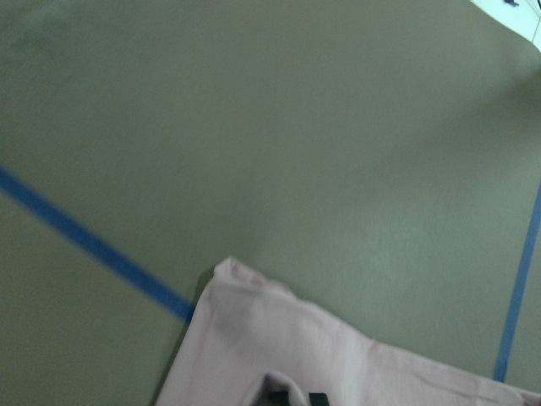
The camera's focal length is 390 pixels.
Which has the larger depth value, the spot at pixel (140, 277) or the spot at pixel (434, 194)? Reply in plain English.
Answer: When the spot at pixel (140, 277) and the spot at pixel (434, 194) are compared by camera distance, the farther is the spot at pixel (434, 194).
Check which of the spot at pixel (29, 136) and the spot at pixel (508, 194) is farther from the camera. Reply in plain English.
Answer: Of the spot at pixel (29, 136) and the spot at pixel (508, 194), the one farther from the camera is the spot at pixel (508, 194).
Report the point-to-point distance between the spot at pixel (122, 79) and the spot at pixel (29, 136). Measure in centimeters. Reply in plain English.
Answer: Measured point to point, the spot at pixel (122, 79) and the spot at pixel (29, 136) are 6.9 cm apart.
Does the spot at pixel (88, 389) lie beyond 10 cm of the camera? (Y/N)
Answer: Y
